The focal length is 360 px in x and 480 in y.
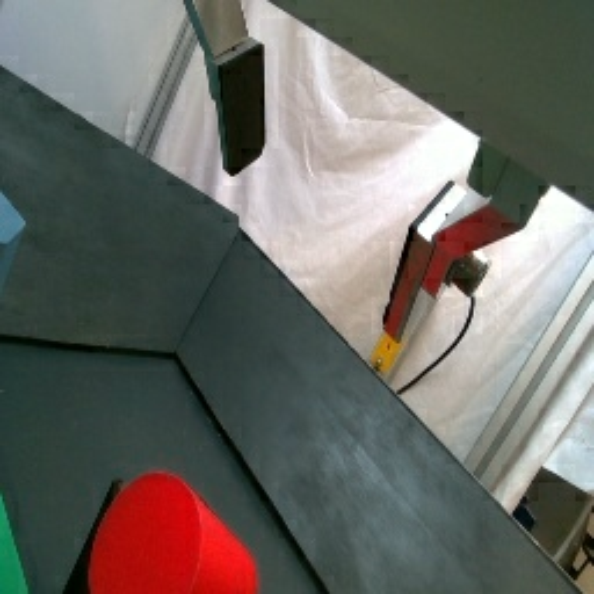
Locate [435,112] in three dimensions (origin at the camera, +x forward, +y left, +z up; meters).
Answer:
(0.669, -0.269, 0.260)

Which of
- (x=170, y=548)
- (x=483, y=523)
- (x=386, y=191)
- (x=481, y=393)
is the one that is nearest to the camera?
(x=170, y=548)

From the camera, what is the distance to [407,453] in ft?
1.491

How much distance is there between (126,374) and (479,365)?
0.487 metres

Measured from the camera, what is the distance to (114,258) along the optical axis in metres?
0.452

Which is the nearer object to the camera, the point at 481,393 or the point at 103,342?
the point at 103,342

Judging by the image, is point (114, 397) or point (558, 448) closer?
point (114, 397)

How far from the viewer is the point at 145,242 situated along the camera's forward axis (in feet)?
1.616

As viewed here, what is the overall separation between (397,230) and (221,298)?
0.308m

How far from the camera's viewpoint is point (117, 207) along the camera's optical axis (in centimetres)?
46.1

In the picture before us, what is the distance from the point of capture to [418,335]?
0.584m

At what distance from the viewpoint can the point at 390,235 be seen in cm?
62.6

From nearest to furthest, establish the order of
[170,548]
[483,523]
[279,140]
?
[170,548], [483,523], [279,140]

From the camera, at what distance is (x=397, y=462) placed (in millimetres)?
448

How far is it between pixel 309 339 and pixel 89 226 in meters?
0.311

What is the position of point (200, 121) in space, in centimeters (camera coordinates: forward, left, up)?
(91.2, 22.5, 33.6)

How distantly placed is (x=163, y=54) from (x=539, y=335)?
95.6 centimetres

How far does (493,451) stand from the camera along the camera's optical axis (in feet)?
1.577

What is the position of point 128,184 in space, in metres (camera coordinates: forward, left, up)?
(0.479, 0.214, 0.115)

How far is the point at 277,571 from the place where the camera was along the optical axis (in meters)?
0.364

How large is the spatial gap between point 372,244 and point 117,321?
16.41 inches

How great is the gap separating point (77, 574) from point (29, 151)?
0.322 metres

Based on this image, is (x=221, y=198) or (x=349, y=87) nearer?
(x=349, y=87)
